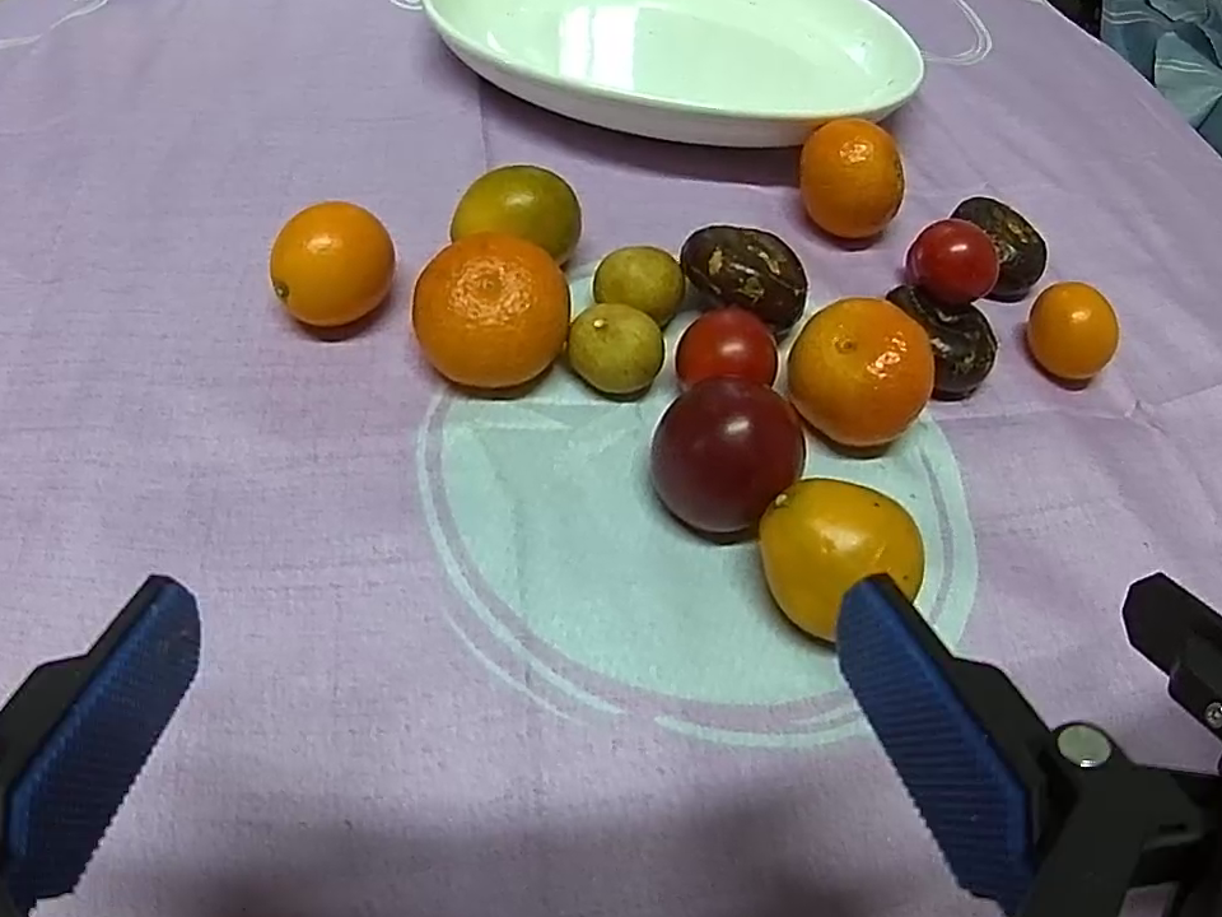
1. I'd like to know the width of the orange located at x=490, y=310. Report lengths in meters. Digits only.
0.043
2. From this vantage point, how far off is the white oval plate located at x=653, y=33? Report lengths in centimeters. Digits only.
38.7
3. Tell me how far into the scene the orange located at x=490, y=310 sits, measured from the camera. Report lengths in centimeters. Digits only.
20.9
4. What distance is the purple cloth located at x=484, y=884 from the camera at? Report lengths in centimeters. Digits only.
13.2
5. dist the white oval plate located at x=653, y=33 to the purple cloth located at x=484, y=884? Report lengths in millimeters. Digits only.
386
